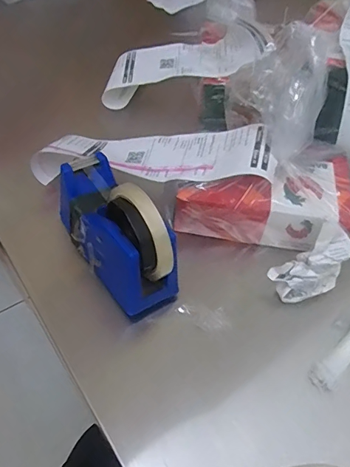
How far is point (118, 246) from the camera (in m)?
0.38
